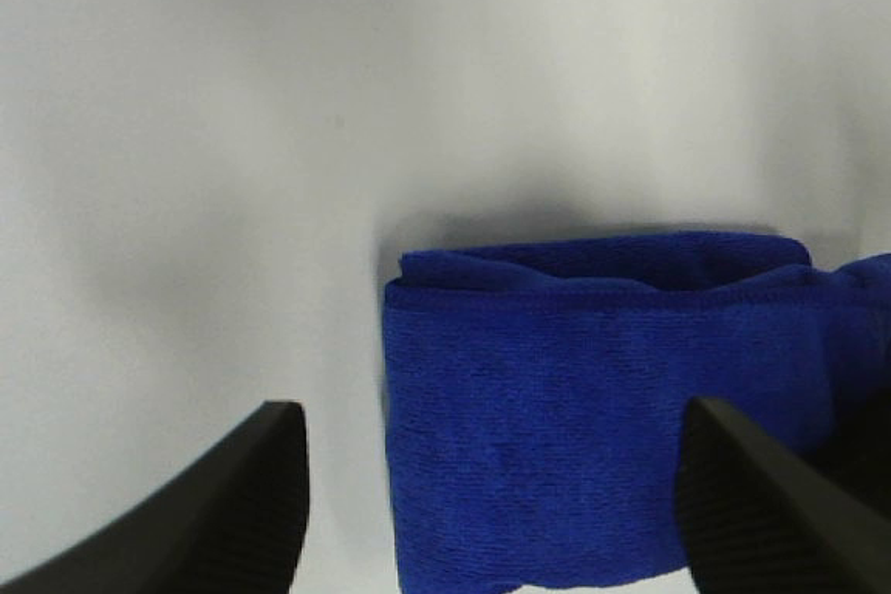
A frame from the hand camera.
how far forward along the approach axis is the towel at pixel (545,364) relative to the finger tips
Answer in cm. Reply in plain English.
8.6 cm more.
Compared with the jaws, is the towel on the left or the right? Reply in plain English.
Right, I think.
